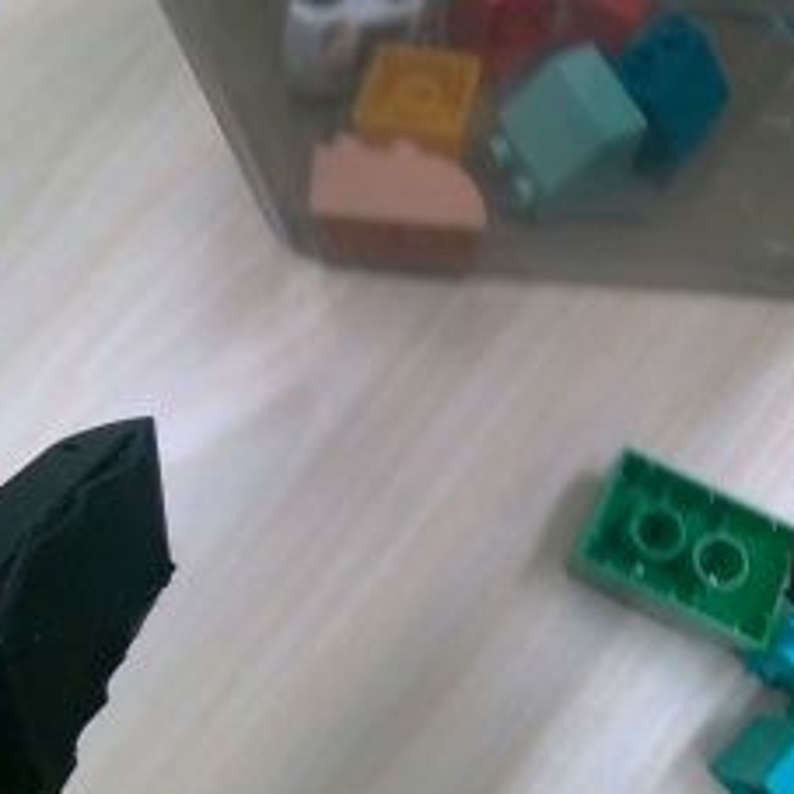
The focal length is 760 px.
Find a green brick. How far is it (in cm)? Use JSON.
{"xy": [683, 550], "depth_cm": 19.2}
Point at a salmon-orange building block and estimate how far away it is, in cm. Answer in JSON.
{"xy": [393, 201], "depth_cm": 19.1}
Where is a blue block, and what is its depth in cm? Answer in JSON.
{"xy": [666, 68], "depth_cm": 13.5}
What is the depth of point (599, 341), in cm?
22.8
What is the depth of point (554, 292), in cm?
23.3
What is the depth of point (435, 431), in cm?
21.8
